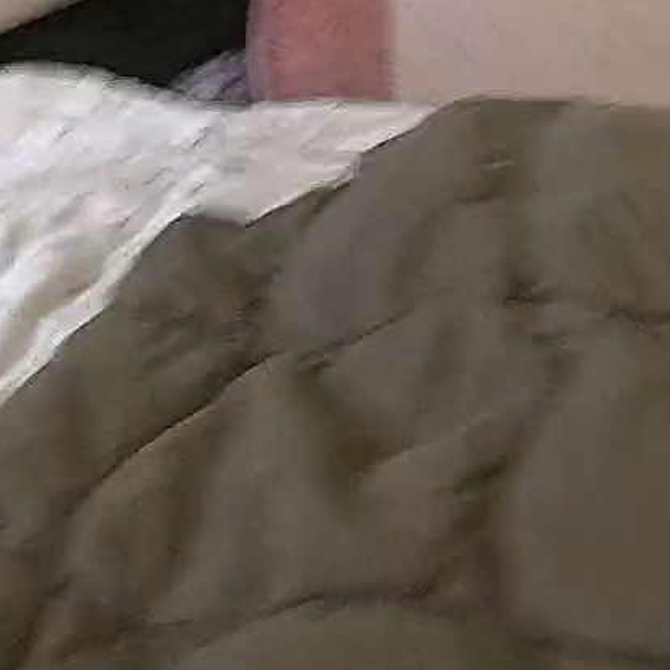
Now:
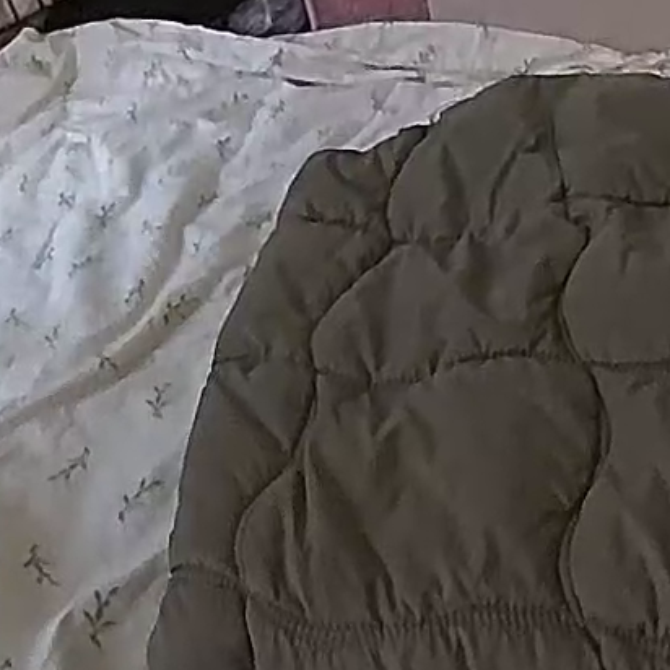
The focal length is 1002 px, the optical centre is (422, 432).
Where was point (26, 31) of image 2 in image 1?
out of view
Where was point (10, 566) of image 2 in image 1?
out of view
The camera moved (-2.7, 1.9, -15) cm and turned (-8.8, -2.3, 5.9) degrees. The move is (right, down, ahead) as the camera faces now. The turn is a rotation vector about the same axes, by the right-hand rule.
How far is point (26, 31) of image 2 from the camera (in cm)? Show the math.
Match in image 1: out of view, so can't triangulate
Depth by eye ≈ 76.4 cm
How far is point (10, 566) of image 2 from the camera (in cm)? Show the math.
Match in image 1: out of view, so can't triangulate
Depth by eye ≈ 39.0 cm
